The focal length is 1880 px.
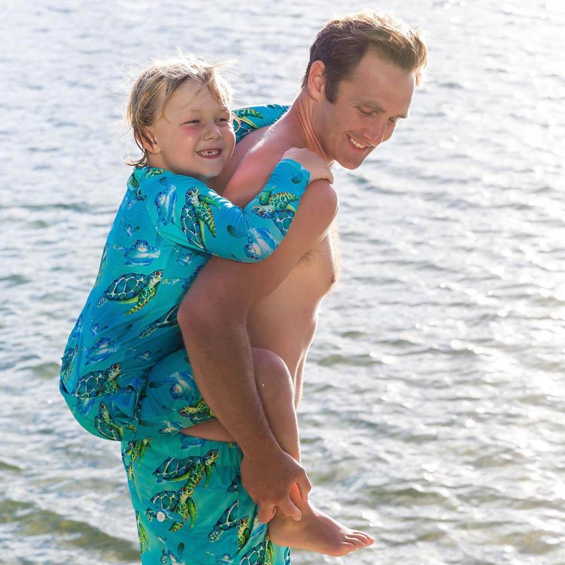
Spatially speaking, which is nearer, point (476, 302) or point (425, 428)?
point (425, 428)

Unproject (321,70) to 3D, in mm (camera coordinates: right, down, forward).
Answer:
(115, -621, 5492)

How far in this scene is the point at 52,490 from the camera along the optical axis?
392 inches

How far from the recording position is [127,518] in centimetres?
958

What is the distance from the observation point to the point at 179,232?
4570 millimetres

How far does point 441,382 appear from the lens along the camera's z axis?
11.6 meters

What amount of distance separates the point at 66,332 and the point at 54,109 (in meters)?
9.34

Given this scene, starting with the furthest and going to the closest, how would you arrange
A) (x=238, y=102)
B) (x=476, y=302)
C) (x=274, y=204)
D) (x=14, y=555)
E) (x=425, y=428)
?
1. (x=238, y=102)
2. (x=476, y=302)
3. (x=425, y=428)
4. (x=14, y=555)
5. (x=274, y=204)

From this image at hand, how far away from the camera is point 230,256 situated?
4.48 meters

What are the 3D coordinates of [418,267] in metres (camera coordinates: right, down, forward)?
(1.05, -0.11, 14.48)

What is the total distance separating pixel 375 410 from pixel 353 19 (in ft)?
19.8

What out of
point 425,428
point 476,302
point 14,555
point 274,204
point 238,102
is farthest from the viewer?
point 238,102

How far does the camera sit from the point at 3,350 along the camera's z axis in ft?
40.9

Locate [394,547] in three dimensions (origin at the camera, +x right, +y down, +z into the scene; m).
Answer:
(0.54, 1.29, 9.15)

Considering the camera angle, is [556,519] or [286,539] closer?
[286,539]

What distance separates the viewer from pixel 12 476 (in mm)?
10219

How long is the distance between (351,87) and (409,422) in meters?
5.79

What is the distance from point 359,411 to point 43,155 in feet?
28.0

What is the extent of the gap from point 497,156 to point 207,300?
14.5m

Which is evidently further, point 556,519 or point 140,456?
point 556,519

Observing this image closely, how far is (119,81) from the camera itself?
78.5 feet

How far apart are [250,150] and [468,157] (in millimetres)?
13629

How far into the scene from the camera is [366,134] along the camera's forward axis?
541cm
